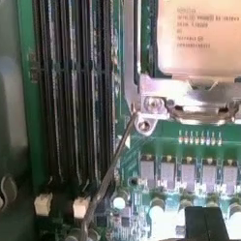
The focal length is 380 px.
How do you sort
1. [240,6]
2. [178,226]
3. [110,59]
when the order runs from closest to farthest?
[240,6]
[110,59]
[178,226]

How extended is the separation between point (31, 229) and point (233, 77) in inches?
5.51

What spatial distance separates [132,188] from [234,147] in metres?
0.06

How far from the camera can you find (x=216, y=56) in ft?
0.54

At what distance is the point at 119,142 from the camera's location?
0.645 feet

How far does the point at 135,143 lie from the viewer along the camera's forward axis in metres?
0.20

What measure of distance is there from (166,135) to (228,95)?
38 millimetres

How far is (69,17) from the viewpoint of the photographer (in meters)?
0.18

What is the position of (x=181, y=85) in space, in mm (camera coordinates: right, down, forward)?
(28, -16, 173)

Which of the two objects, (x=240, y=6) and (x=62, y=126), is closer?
(x=240, y=6)

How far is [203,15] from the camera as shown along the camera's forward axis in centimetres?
16.1

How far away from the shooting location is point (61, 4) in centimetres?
17.9

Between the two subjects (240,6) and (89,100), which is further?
(89,100)

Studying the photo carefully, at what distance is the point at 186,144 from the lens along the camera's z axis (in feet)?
0.62

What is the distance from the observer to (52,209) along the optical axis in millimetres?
204

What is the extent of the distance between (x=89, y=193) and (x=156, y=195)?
0.04 meters

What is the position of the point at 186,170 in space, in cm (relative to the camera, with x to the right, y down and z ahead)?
(3.2, 2.5, 18.5)

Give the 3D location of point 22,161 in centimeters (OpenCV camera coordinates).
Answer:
(-5.2, 2.2, 21.3)

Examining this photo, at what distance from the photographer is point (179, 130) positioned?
18.7 centimetres

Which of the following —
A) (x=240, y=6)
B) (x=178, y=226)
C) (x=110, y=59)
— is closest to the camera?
(x=240, y=6)

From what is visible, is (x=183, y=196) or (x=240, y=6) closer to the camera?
(x=240, y=6)

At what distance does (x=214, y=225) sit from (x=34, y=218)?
0.12 meters

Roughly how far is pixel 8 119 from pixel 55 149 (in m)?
0.03
